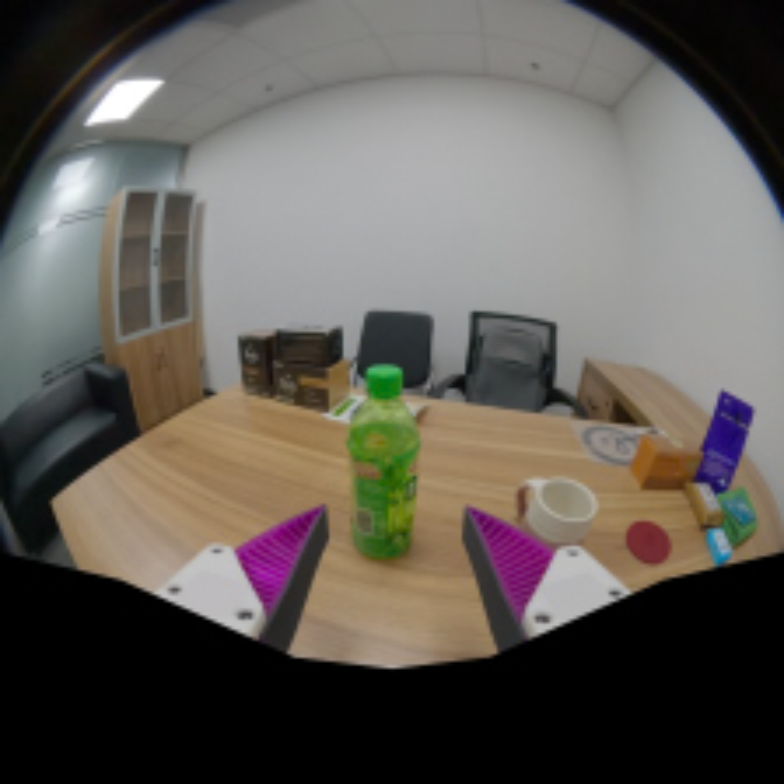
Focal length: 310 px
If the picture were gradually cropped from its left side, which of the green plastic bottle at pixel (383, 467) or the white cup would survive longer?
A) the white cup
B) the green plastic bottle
A
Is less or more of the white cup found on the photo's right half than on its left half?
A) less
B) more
B
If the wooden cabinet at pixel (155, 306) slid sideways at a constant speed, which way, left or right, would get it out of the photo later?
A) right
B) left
A
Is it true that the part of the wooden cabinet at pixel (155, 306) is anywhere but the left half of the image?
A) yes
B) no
B
